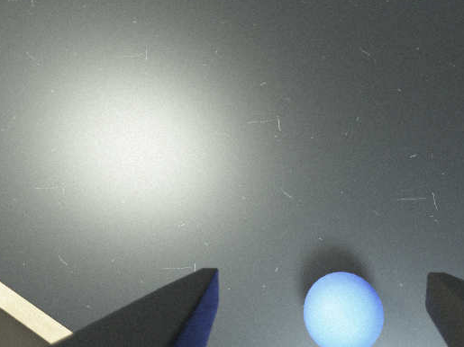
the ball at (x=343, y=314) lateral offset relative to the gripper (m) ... 0.035 right
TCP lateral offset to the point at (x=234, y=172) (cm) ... 6.3 left
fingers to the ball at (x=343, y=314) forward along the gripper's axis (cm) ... 18.3
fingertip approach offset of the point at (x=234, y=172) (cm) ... 29.7
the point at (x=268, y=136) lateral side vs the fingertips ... left
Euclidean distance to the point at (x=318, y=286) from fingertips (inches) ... 9.2
